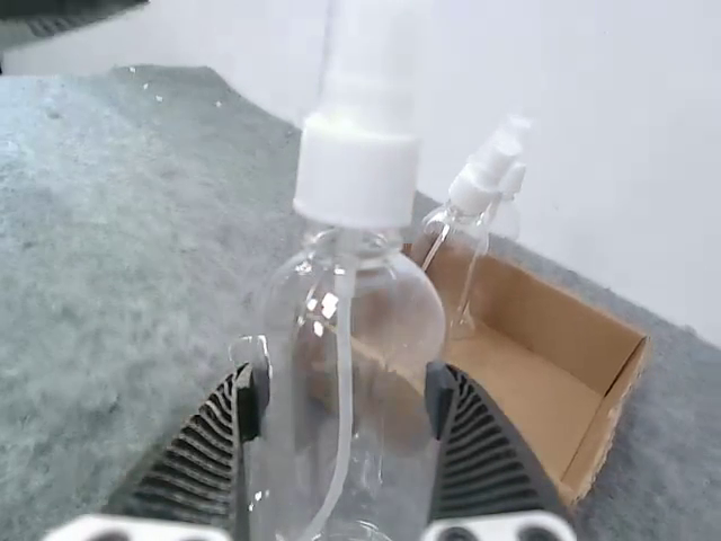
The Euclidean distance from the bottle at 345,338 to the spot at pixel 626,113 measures 0.388 m.
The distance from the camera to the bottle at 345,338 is 0.126 m.
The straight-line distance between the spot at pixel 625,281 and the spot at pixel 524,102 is 0.186 m.
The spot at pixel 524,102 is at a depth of 0.460 m.
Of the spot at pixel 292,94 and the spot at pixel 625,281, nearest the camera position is the spot at pixel 625,281.
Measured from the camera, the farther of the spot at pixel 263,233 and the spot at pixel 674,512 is the spot at pixel 263,233.
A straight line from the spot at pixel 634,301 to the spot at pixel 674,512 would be 0.226 m long.
